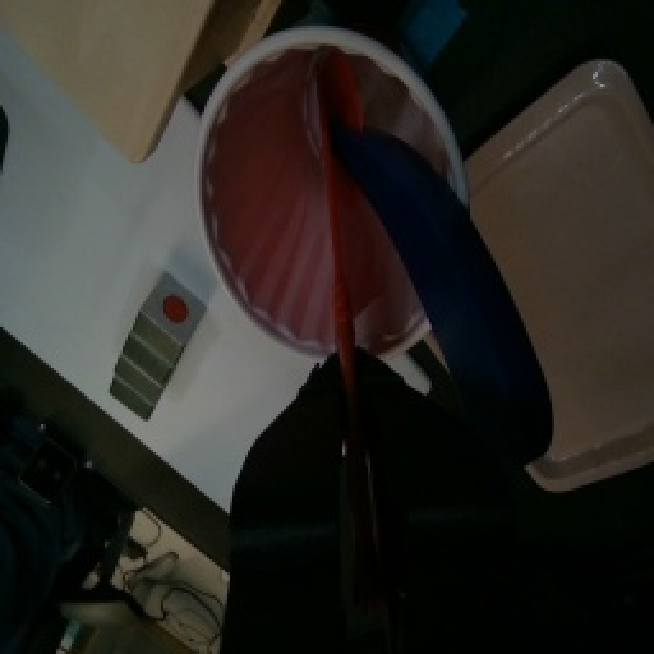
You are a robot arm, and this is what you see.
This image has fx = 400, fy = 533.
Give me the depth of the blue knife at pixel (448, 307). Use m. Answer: 0.125 metres
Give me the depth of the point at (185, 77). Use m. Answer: 0.144 metres
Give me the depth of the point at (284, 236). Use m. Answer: 0.204 metres
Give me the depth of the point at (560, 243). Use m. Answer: 0.248 metres
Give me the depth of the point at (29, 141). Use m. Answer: 0.289 metres
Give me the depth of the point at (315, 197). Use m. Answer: 0.219 metres
